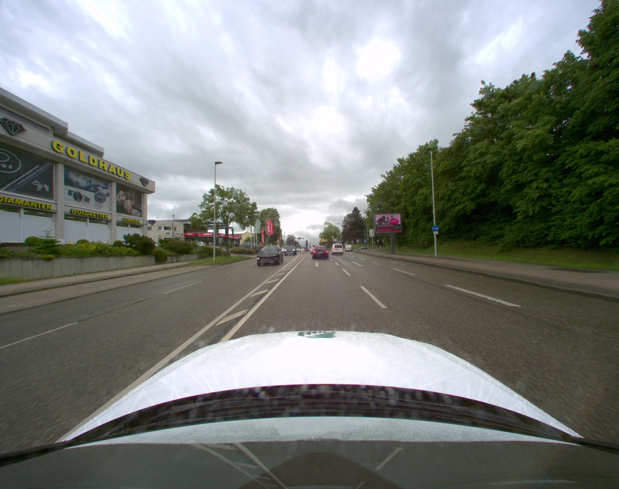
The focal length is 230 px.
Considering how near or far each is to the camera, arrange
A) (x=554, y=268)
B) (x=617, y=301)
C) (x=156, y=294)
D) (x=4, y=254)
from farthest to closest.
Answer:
(x=4, y=254), (x=554, y=268), (x=156, y=294), (x=617, y=301)

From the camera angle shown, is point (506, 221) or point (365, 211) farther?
point (365, 211)

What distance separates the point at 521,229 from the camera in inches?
684

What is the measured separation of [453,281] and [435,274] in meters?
2.48

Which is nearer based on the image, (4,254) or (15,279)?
(15,279)

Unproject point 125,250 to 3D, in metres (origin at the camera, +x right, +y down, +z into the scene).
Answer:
(-16.58, 0.68, 20.34)

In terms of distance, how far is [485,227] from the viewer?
2141 centimetres

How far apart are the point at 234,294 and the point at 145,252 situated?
2076 centimetres

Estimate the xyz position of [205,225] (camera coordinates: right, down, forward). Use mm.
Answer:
(-12900, -2068, 27472)

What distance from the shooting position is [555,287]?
300 inches

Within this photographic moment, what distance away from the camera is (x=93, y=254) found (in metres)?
17.4

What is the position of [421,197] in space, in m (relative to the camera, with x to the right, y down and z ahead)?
(13.38, -5.62, 28.67)

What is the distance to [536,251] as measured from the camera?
16.6 meters

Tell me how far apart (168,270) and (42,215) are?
49.5 feet

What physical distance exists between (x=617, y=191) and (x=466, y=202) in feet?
32.3

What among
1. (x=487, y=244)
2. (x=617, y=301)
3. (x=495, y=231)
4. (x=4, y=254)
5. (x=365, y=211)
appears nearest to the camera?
(x=617, y=301)

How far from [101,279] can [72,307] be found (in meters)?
6.74

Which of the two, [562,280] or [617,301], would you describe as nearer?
[617,301]

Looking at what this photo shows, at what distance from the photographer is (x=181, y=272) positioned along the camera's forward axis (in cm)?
1613

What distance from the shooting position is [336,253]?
37255 millimetres

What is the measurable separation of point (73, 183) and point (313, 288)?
87.1 feet

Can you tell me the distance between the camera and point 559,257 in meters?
14.5

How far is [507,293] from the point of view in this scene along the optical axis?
6.99 m
